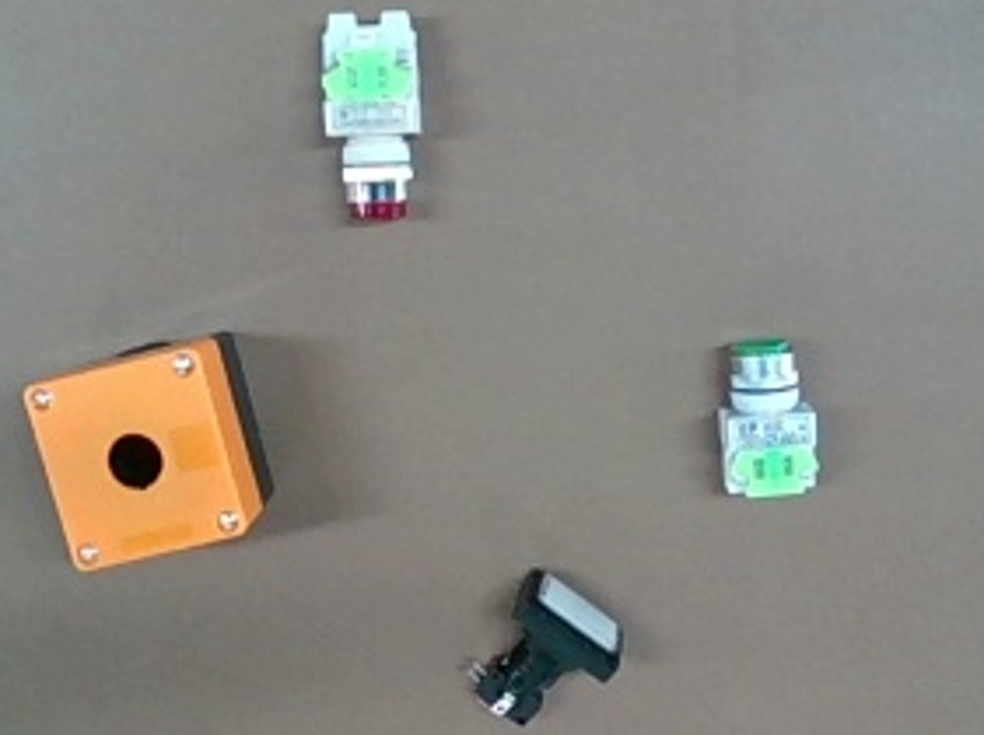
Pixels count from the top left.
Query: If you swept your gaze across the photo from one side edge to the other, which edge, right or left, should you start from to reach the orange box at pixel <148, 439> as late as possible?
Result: right
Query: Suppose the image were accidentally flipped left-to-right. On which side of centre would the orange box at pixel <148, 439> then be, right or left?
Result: right
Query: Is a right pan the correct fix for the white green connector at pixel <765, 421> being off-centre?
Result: yes
